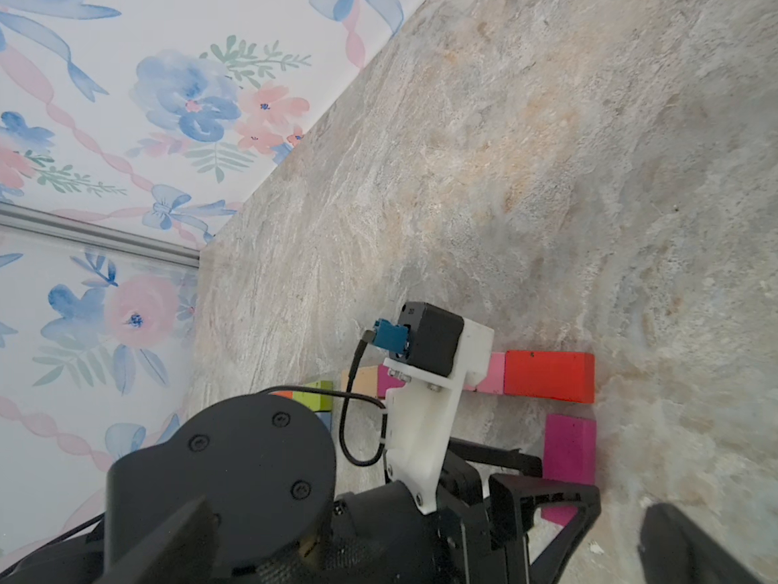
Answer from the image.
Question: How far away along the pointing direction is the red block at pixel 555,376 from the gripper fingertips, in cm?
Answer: 17.9

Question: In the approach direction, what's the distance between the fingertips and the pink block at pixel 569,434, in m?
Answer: 0.152

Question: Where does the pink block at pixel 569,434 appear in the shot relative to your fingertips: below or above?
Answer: above

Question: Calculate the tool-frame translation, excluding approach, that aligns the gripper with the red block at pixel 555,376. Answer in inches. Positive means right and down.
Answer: 3.1, 4.2

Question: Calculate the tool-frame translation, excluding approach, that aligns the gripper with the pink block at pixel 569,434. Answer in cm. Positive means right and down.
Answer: 8.3, 12.7

